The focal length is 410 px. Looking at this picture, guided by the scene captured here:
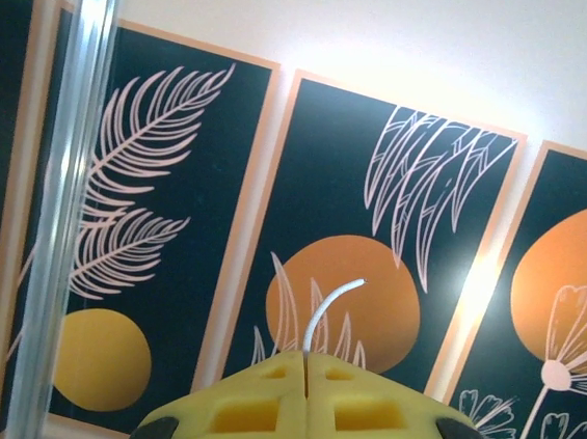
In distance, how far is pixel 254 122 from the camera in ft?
1.86

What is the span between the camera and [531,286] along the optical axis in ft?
1.93

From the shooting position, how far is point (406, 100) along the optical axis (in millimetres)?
554

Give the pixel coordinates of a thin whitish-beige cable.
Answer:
[338,292]

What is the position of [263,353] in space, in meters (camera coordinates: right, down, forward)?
(-0.046, 0.205, 0.625)

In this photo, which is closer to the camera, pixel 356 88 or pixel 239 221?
pixel 356 88

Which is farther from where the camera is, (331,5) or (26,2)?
(331,5)

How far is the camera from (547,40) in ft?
1.75

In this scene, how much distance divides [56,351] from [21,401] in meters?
0.08

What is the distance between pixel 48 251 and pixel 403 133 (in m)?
0.53

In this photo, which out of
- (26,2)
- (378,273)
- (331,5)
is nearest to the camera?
(26,2)

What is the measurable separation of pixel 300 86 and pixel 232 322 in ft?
1.17

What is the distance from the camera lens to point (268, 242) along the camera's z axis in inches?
23.48

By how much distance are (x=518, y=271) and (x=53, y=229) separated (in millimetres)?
666

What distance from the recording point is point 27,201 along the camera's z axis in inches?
20.92

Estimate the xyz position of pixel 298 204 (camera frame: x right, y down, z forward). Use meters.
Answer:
(0.008, -0.020, 0.585)

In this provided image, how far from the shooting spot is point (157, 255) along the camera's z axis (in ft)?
2.00

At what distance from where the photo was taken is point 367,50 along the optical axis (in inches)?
21.48
